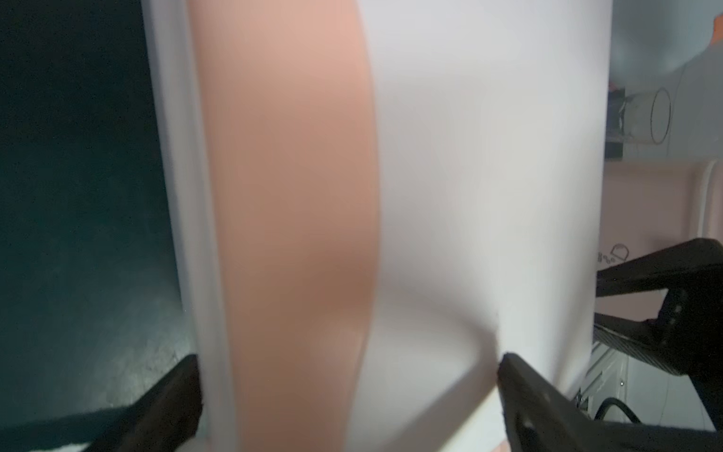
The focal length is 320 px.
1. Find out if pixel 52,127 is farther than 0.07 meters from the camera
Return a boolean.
true
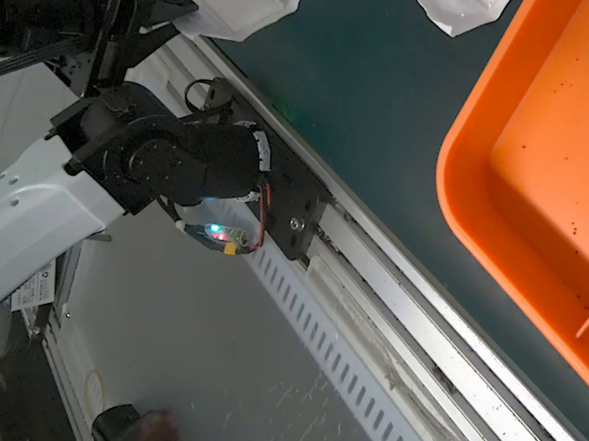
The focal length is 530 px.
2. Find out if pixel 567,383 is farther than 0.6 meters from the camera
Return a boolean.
false
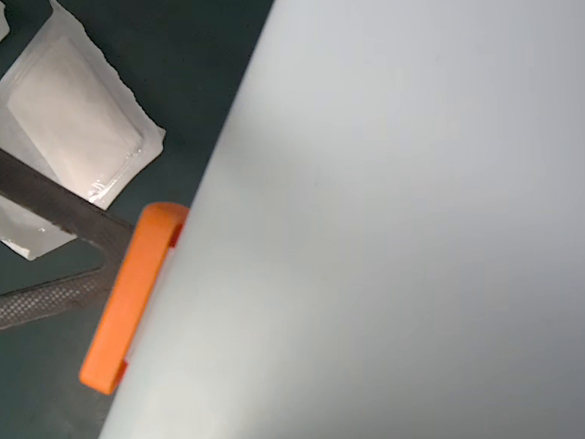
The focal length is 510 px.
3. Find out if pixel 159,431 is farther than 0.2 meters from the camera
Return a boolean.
false
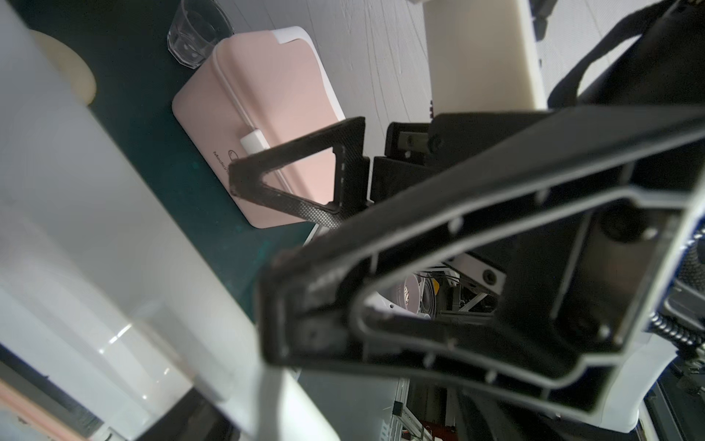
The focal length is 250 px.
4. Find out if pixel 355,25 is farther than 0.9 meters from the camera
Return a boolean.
false
